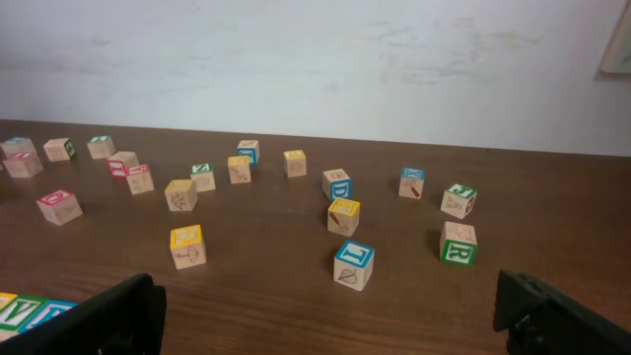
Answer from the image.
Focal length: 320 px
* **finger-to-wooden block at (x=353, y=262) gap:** 21 cm
